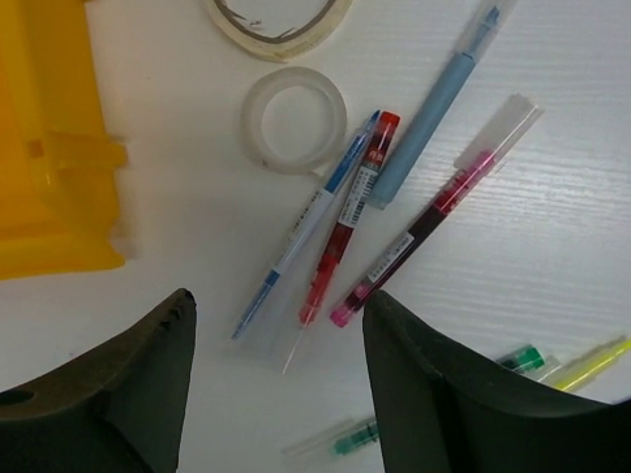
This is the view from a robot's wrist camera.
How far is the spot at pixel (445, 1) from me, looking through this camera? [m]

0.239 m.

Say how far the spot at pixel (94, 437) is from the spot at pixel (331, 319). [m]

0.195 m.

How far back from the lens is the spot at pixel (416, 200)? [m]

0.252 m.

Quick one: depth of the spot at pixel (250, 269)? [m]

0.265 m.

